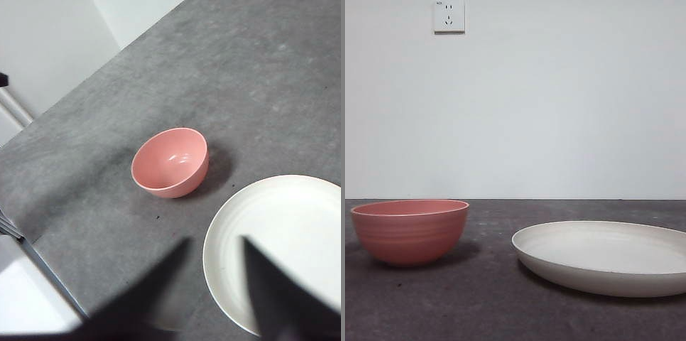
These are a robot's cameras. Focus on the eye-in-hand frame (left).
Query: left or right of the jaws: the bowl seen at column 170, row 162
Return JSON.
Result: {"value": "left"}
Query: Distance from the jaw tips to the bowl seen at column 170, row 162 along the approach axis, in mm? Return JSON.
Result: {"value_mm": 394}
